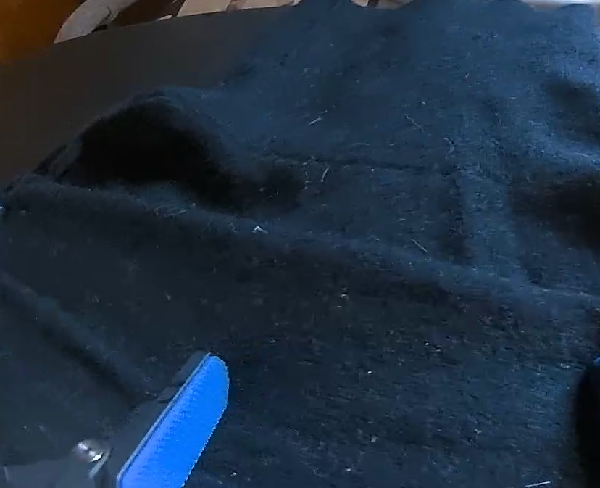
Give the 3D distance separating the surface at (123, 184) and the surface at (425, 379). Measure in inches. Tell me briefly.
The surface at (425, 379) lies at a distance from the surface at (123, 184) of about 6 inches.
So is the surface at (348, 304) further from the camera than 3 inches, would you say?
yep
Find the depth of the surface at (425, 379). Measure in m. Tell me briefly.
Along the camera's viewing axis, the surface at (425, 379) is 0.11 metres out.
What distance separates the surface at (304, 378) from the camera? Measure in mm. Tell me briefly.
The surface at (304, 378) appears at a camera distance of 120 millimetres.
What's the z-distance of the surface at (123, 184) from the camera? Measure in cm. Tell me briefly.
The depth of the surface at (123, 184) is 20 centimetres.
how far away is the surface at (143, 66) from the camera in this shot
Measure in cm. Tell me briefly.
The camera is separated from the surface at (143, 66) by 32 centimetres.
